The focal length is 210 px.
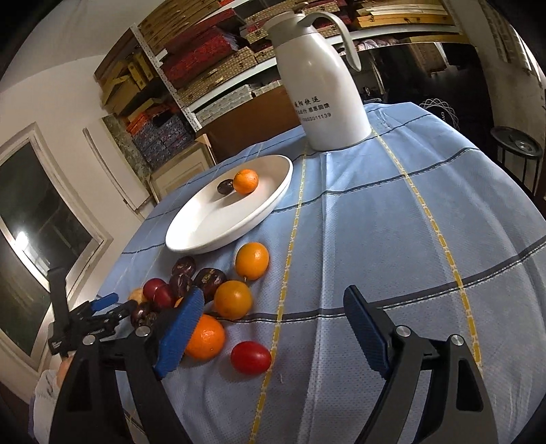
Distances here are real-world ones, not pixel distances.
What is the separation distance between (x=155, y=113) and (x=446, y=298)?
1.90 m

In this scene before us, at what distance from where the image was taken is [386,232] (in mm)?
187

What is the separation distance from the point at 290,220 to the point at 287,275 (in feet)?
0.29

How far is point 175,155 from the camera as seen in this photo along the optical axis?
1.29 metres

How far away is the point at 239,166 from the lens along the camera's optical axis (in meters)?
0.45

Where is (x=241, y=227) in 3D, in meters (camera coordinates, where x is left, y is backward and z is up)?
(0.041, -0.255, 0.006)

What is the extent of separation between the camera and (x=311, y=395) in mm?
112

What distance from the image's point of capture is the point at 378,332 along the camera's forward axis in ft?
0.23

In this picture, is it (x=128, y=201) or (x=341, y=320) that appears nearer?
(x=341, y=320)

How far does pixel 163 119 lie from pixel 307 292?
68.58 inches

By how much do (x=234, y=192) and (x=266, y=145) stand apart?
0.27 m

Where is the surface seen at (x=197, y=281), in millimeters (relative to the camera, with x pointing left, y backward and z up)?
(93, -237, -58)

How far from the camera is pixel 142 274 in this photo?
38.2cm

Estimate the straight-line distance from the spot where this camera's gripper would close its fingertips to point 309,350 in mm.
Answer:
60

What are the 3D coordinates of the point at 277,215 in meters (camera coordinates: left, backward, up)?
(-0.004, -0.298, 0.024)

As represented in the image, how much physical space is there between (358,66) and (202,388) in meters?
0.48

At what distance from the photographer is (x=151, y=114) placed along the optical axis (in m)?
1.27

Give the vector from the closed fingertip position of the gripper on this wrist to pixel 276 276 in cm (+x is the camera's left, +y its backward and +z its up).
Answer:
(-0.1, -8.7, -0.8)

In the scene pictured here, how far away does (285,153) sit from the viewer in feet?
1.57

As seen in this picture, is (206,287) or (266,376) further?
(206,287)

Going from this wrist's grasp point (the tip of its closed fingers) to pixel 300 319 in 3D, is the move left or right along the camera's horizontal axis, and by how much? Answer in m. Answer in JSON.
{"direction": "right", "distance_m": 0.021}

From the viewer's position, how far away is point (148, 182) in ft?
4.68

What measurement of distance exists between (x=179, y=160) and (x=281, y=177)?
4.023 feet

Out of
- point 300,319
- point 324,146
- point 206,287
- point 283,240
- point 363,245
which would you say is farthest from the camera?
point 324,146

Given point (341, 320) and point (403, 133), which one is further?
point (403, 133)

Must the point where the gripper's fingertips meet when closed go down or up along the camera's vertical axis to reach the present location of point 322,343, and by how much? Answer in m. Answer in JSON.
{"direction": "down", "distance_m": 0.047}

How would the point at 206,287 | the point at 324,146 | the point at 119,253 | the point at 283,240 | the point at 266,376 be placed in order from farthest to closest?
the point at 119,253 > the point at 324,146 > the point at 283,240 > the point at 206,287 > the point at 266,376
